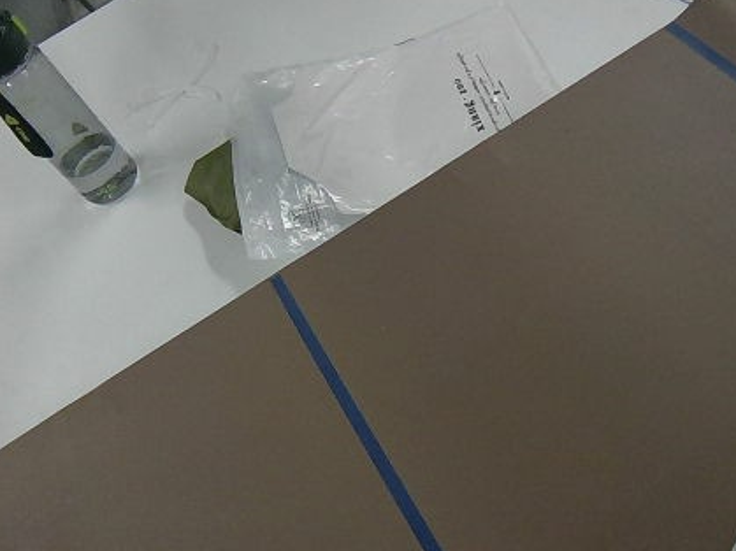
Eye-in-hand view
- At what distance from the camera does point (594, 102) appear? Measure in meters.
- Around 0.671m.
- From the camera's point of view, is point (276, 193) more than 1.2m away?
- no
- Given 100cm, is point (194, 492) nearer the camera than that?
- yes
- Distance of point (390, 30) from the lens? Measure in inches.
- Estimated at 38.1in.
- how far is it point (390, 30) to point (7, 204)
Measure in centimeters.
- That's roughly 49.9cm.
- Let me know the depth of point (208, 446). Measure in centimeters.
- The depth is 60.8cm.
